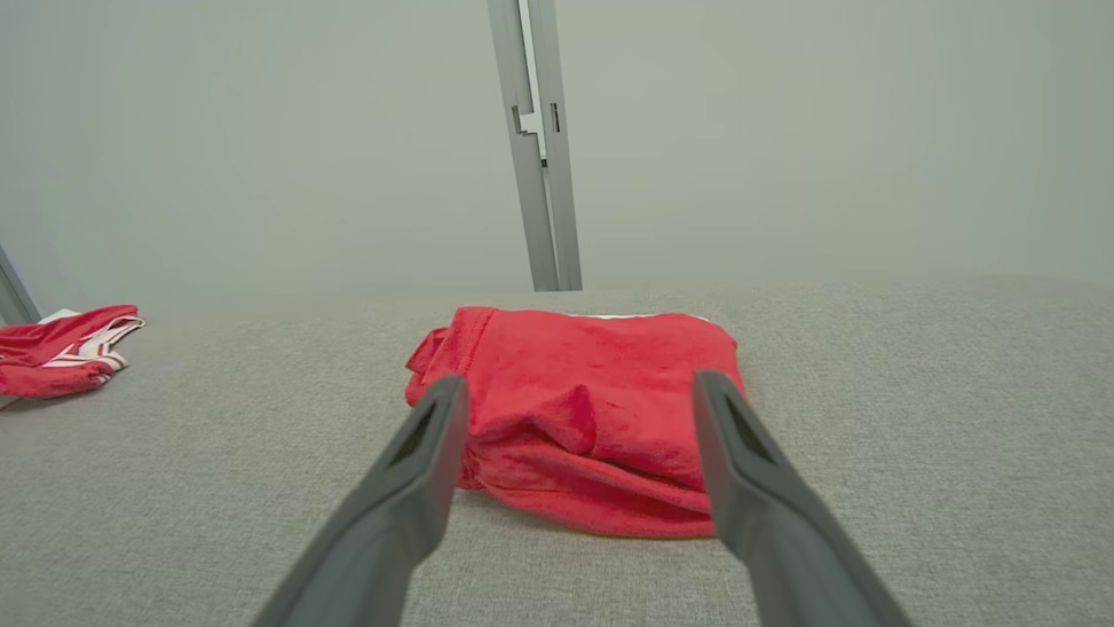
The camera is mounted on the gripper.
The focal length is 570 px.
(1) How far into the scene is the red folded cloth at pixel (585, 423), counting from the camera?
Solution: 25.0 cm.
